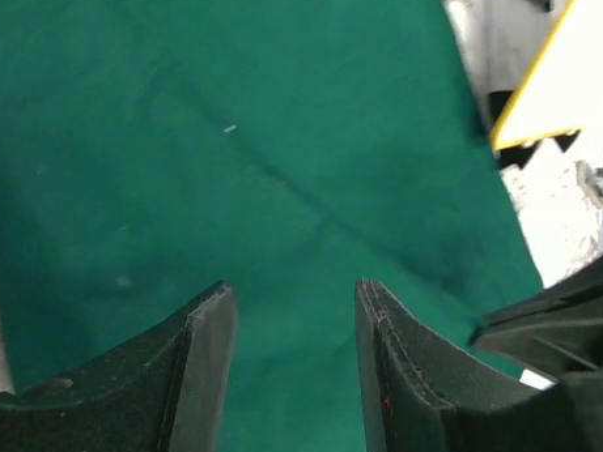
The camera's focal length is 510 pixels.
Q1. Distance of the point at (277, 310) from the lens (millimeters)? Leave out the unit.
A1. 222

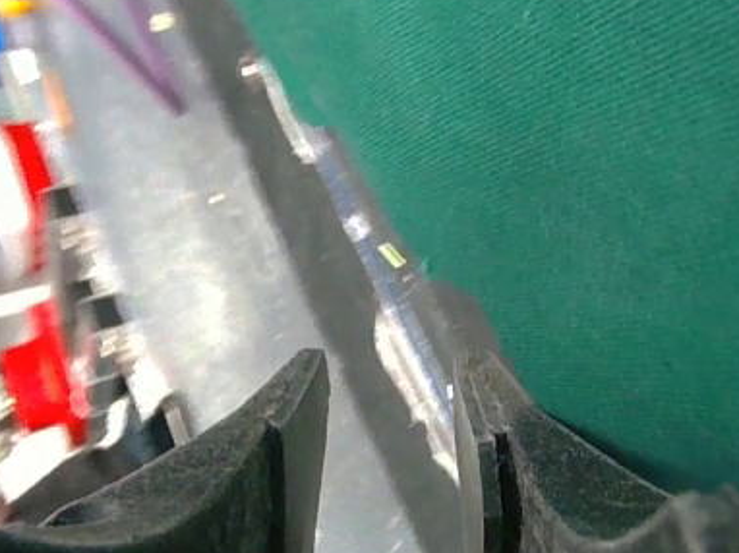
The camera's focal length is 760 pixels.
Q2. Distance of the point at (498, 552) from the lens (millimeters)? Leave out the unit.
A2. 86

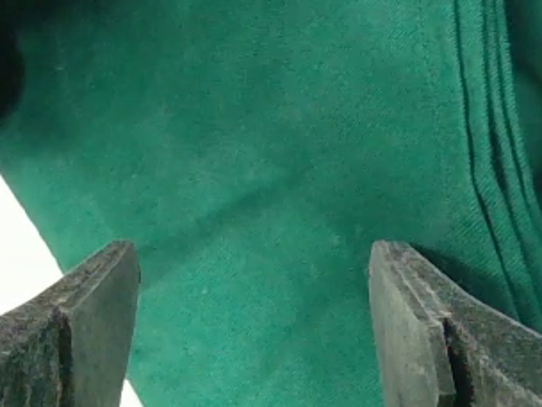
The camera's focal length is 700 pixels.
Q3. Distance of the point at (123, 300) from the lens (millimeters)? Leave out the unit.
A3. 137

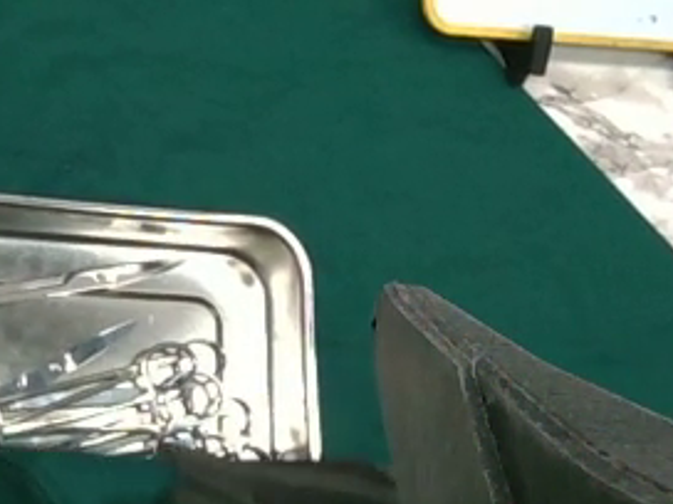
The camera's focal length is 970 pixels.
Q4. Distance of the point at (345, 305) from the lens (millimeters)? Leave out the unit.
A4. 548

